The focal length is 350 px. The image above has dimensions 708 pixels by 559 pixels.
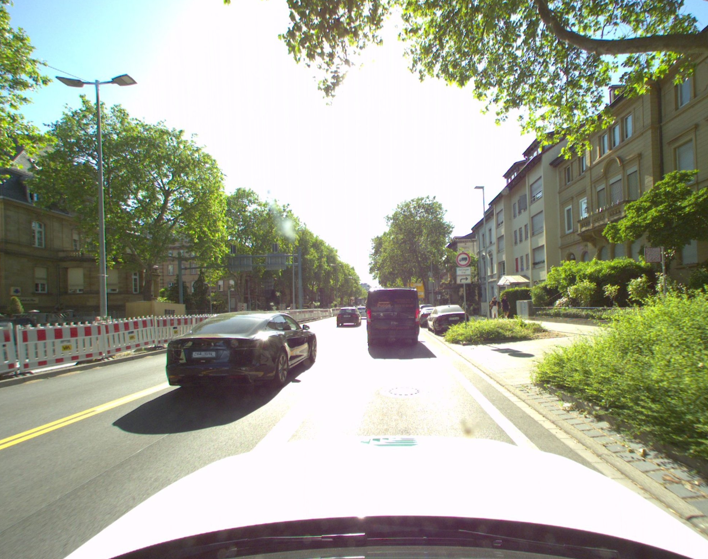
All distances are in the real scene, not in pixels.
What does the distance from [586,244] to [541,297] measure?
529cm

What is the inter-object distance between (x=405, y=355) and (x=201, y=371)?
20.9 feet

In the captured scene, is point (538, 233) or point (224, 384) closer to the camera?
point (224, 384)

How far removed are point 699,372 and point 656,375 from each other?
0.50 m

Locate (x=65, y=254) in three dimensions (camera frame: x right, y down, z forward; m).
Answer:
(-26.71, -2.17, 35.76)

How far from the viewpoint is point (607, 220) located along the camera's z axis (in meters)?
18.5

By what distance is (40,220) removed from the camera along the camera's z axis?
34.4 meters

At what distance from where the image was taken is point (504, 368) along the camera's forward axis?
7.44 metres

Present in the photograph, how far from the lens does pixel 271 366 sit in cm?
623

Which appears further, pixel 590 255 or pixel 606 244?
pixel 590 255

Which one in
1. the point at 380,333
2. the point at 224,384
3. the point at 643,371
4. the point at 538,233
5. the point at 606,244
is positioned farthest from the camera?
the point at 538,233

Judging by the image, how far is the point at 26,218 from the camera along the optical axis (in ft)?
110

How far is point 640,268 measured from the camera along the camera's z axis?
51.5ft

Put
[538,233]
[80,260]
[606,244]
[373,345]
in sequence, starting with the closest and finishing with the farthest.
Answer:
[373,345]
[606,244]
[538,233]
[80,260]

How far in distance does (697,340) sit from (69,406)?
9086 millimetres

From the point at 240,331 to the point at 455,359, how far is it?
5.79 meters

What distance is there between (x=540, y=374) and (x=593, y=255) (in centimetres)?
2016

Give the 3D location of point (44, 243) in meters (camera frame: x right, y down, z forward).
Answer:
(-27.80, -3.06, 34.91)

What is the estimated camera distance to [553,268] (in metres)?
22.2

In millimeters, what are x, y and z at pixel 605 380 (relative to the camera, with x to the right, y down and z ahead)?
(3140, 1238, 4028)

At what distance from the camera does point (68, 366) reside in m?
9.79

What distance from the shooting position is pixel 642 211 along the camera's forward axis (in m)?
14.1

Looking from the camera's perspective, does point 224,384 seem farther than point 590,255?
No
